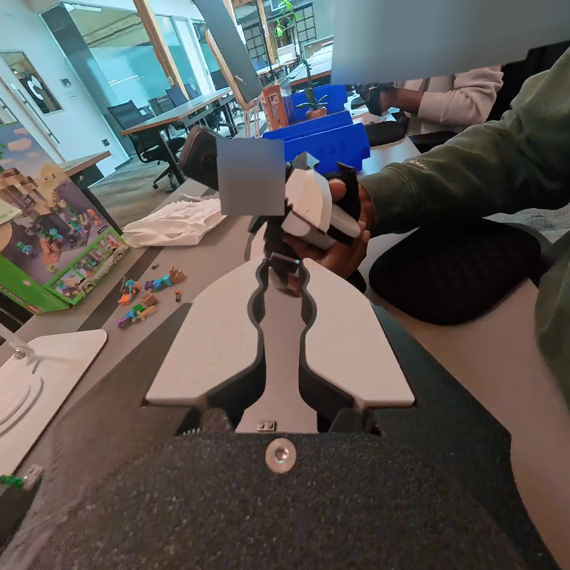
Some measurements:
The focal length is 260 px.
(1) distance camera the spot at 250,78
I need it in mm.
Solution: about 982 mm
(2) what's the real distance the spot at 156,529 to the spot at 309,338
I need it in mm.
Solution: about 53 mm
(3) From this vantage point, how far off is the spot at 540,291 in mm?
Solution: about 250 mm
